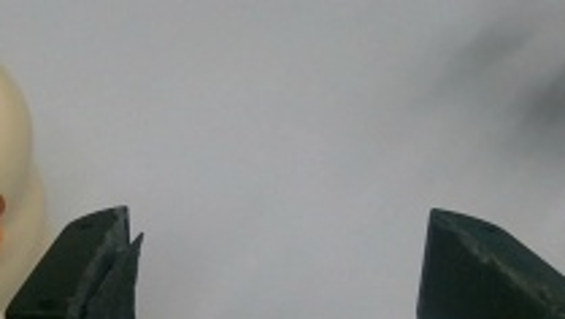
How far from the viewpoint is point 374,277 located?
26.4 centimetres

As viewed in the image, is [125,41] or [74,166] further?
[125,41]

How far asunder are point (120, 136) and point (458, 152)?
18.4 centimetres

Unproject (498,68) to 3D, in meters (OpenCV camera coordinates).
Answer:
(0.138, -0.057, 0.401)

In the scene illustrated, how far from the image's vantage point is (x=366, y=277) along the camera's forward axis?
264 millimetres

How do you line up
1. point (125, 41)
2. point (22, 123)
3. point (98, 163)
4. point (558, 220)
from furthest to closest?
point (125, 41) > point (558, 220) > point (98, 163) > point (22, 123)

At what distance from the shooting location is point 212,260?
10.03 inches

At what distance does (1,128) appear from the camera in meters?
0.156

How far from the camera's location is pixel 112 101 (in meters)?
0.318

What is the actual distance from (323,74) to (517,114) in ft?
0.389

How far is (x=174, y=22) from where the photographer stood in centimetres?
37.9

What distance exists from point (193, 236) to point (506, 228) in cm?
15.6

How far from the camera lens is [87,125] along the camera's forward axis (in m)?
0.301

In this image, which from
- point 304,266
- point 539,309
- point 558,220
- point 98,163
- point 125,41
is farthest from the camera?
point 125,41

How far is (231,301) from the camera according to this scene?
0.242 metres

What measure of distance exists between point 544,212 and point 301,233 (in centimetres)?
13.2

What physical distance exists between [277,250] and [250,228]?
0.055 feet

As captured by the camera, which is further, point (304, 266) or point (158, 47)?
point (158, 47)

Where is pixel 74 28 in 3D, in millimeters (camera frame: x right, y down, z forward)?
(-128, -80, 358)

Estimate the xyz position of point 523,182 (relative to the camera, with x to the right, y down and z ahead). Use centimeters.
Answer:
(12.8, 1.3, 32.7)

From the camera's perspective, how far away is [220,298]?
0.242 metres

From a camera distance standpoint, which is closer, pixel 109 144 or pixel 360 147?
pixel 109 144

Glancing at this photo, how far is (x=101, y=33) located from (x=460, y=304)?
319mm
